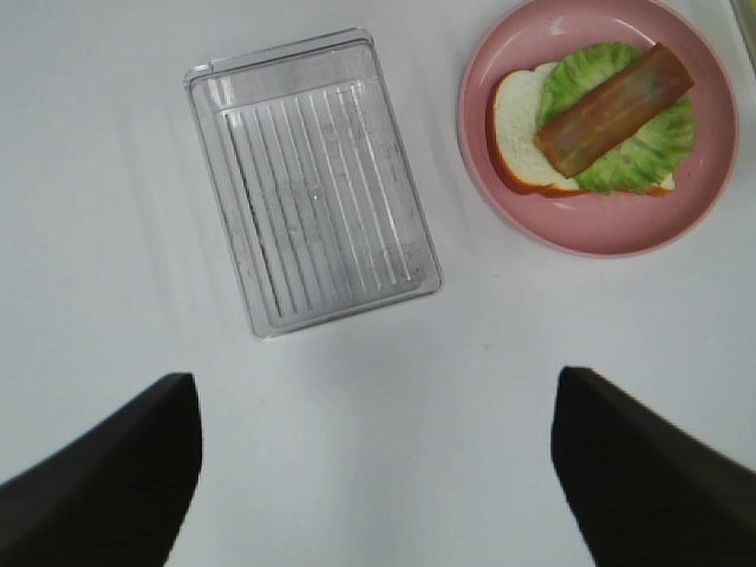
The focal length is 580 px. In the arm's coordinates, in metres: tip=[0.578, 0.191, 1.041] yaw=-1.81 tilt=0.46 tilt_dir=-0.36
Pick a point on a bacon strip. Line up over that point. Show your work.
Bacon strip: at (652, 83)
Going straight down, the gripper lands at: (339, 340)
Gap right in the image ≈ 0.223 m
Gap up in the image ≈ 0.192 m
Image right, in the arm's axes = (cos(yaw), sin(yaw)) = (cos(-1.81), sin(-1.81)) = (-0.237, -0.972)
Image up, in the arm's axes = (-sin(yaw), cos(yaw)) = (0.972, -0.237)
Move = gap right × image right + gap up × image up = 0.223 × (-0.237, -0.972) + 0.192 × (0.972, -0.237) = (0.134, -0.262) m
New position = tip + move = (0.578, 0.191) + (0.134, -0.262) = (0.712, -0.071) m
Distance to move = √(0.134² + (-0.262)²) = 0.294 m
Lined up before moving (within 0.02 m)? 0.294 ≥ 0.02, so no
